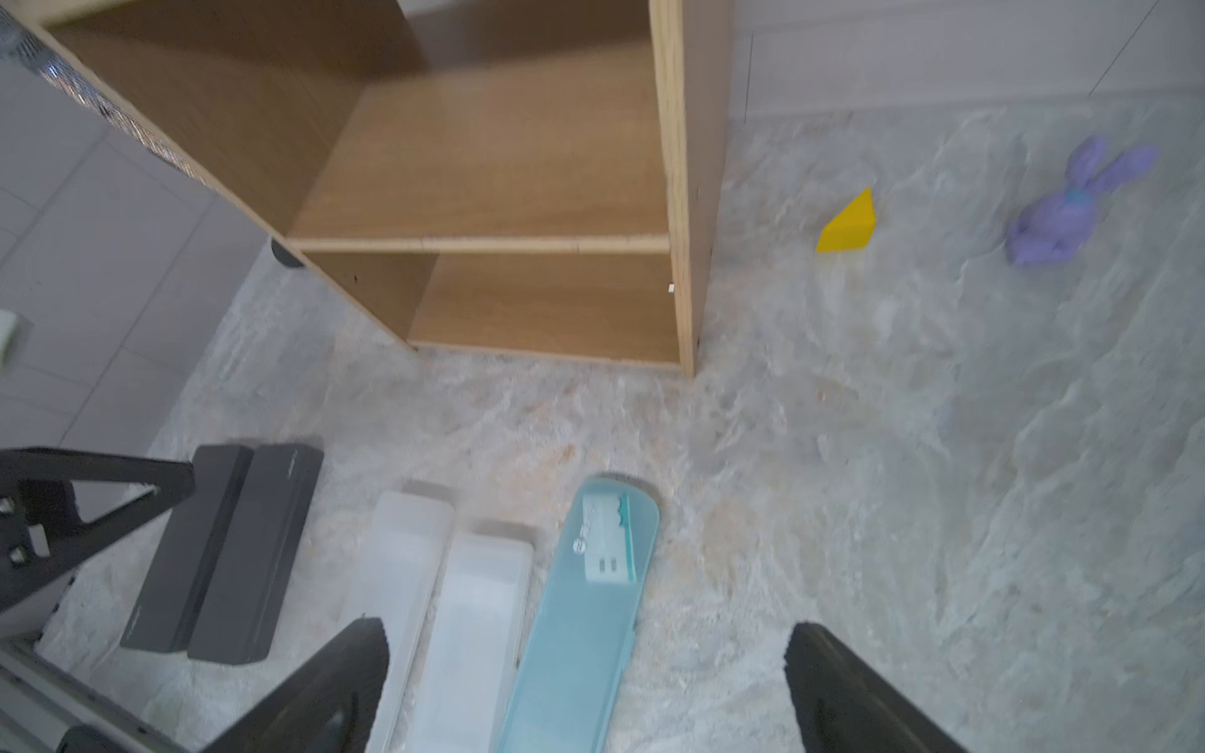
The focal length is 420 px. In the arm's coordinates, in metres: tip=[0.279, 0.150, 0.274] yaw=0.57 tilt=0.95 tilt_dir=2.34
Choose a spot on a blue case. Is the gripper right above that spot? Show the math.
Blue case: pixel (583, 629)
Where the gripper would land: (683, 623)
Offset right in the image ≈ -0.080 m
Offset up in the image ≈ -0.004 m
Image right, in the arm's axes = (cos(yaw), sin(yaw)) = (cos(0.57), sin(0.57)) = (0.842, 0.540)
Image up, in the arm's axes = (-sin(yaw), cos(yaw)) = (-0.540, 0.842)
Move = offset right × image right + offset up × image up = -0.080 × (0.842, 0.540) + (-0.004) × (-0.540, 0.842) = (-0.065, -0.047) m
Goal = tip + move = (0.279, 0.150) + (-0.065, -0.047) = (0.214, 0.103) m
Length of the move = √((-0.065)² + (-0.047)²) = 0.080 m
Lined up (within 0.02 m)? 0.080 ≥ 0.02, so no
